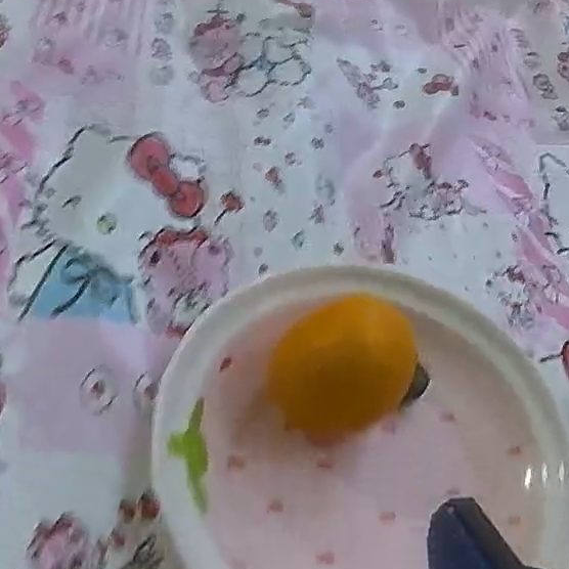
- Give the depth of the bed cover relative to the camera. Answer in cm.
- Looks like 36.9 centimeters.
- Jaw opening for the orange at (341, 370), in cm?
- My estimate is 6.7 centimeters.
